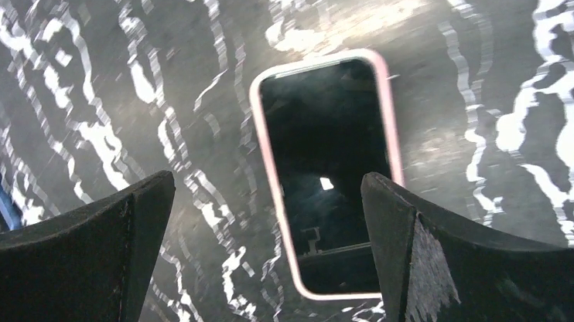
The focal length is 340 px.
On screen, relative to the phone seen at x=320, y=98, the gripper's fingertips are lower.
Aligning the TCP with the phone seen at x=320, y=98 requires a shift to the right.
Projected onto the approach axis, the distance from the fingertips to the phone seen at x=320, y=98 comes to 2 inches.
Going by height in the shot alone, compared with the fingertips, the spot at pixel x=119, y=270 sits lower.
